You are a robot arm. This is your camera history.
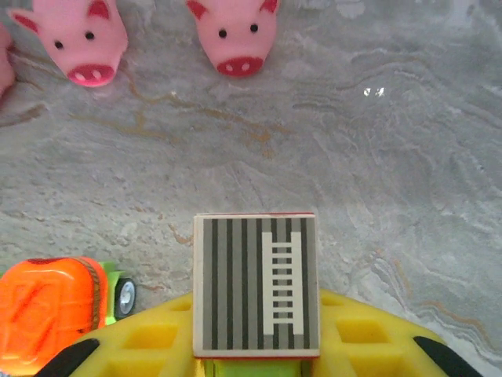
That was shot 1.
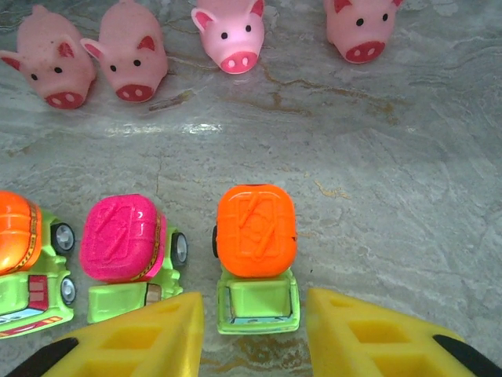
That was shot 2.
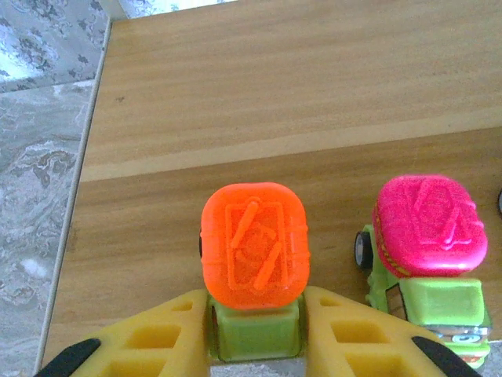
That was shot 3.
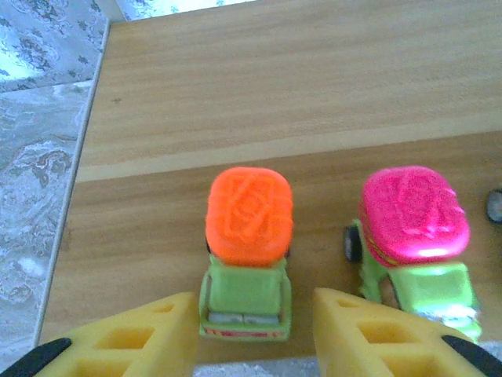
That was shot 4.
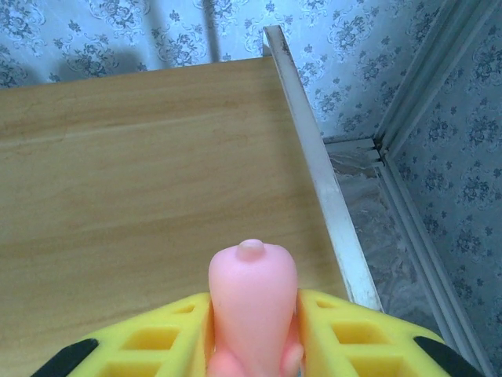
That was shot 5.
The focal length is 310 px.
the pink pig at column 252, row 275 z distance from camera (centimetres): 8.0
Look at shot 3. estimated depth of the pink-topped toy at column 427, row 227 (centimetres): 7.9
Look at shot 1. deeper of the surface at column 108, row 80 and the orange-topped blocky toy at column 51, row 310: surface at column 108, row 80
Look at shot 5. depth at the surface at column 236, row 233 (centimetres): 16.2
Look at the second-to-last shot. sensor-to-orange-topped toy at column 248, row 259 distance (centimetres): 8.5
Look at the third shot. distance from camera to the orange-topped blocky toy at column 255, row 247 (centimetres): 7.3
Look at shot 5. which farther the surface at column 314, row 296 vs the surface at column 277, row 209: surface at column 277, row 209
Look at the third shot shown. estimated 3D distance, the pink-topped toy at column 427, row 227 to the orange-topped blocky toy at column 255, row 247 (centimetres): 4.6
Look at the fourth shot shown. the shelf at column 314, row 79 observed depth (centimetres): 15.5
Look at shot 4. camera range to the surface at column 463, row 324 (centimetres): 7.8
